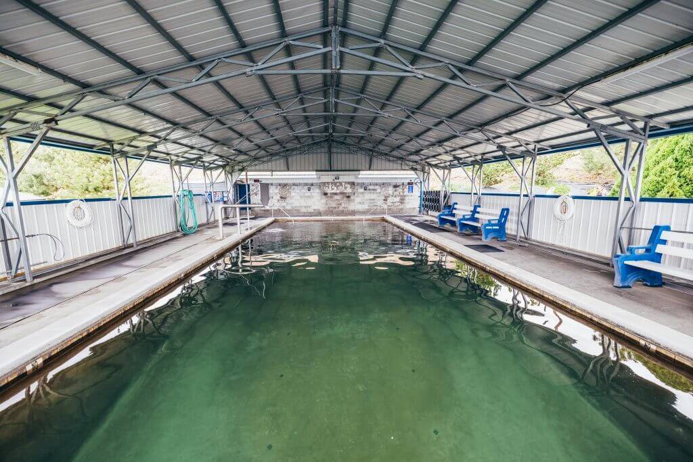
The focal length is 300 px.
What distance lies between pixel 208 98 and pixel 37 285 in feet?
18.8

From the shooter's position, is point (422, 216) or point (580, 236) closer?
point (580, 236)

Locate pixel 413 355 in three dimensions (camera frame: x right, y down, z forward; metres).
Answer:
(0.86, 1.60, 3.80)

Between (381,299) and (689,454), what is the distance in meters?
3.90

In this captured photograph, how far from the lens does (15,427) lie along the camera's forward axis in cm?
268

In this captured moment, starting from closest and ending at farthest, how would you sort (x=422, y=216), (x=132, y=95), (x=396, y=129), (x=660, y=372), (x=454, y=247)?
(x=660, y=372)
(x=132, y=95)
(x=454, y=247)
(x=396, y=129)
(x=422, y=216)

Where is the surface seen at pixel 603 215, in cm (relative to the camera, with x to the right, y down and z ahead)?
(668, -40, 770)

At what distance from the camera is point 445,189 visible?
18.6 metres

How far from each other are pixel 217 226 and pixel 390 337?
12.9 meters

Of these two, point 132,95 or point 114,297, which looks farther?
point 132,95

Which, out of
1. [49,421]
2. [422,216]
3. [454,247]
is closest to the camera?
[49,421]

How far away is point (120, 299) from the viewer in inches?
193

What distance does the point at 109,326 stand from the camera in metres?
4.55

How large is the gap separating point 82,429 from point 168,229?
11459 millimetres

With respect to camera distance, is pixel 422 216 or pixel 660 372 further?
pixel 422 216

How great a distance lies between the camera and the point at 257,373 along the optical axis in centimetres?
347

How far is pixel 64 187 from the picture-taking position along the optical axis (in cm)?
2642

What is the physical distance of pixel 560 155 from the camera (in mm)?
38656

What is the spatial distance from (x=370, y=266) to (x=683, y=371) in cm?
556

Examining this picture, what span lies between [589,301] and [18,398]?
7444 millimetres

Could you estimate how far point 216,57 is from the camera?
19.9ft

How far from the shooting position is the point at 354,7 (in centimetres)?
564

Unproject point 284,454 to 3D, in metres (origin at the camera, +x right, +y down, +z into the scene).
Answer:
(-0.50, 1.81, 2.39)
